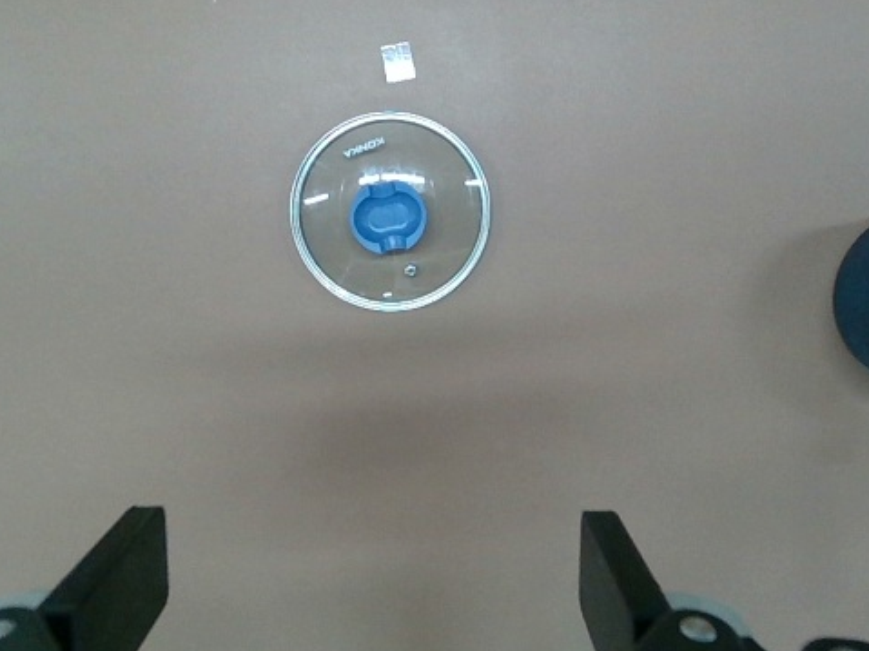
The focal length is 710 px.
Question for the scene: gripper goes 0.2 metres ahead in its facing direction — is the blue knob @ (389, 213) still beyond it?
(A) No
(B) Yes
B
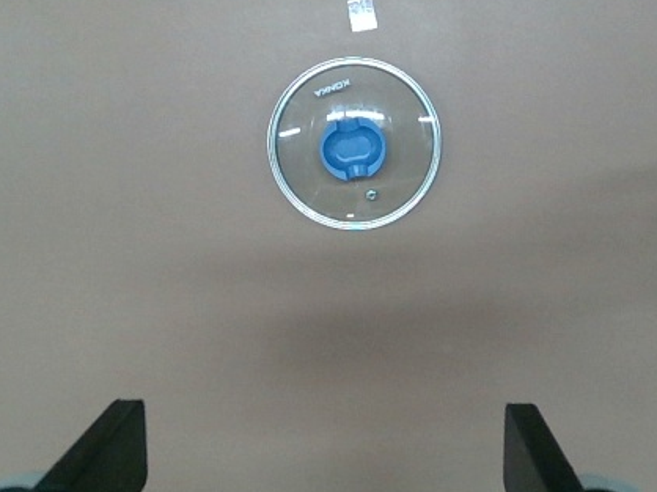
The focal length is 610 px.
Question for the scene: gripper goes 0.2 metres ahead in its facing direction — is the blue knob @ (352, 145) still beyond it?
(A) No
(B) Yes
B
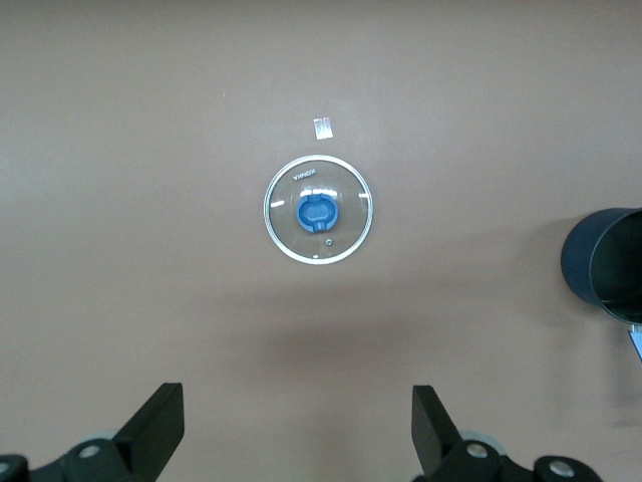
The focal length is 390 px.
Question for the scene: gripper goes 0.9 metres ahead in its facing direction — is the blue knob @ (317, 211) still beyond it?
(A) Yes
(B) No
B
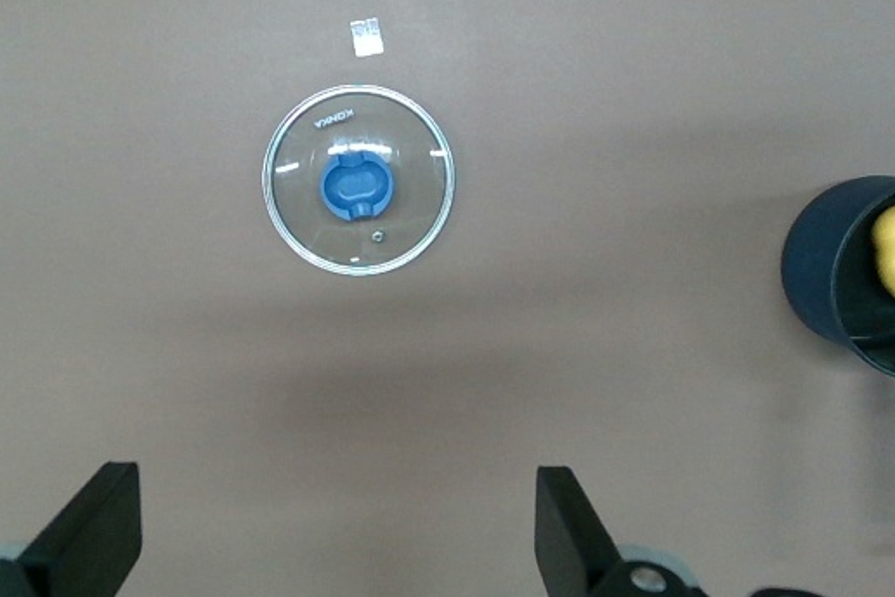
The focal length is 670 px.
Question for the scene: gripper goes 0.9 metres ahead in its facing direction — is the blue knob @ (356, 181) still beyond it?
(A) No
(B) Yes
A
